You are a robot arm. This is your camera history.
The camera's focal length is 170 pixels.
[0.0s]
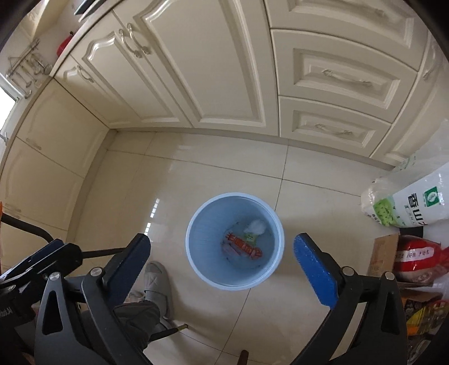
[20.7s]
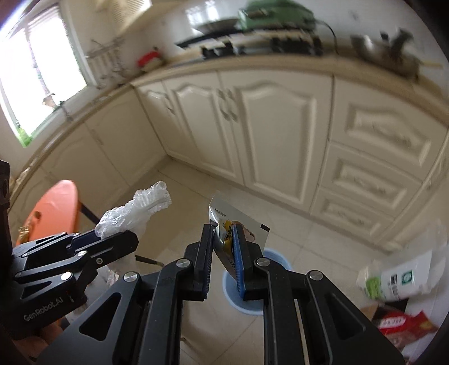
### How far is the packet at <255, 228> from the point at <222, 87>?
About 60.4 centimeters apart.

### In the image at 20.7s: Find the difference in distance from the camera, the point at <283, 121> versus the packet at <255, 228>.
The gap is 40.1 centimeters.

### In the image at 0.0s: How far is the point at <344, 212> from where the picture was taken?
Looks like 55.5 centimeters.

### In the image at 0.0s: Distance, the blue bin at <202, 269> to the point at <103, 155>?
It's about 115.9 centimeters.

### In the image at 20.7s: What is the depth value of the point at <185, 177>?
I'd estimate 128.8 centimeters.

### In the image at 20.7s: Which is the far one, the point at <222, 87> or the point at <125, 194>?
My answer is the point at <125, 194>.

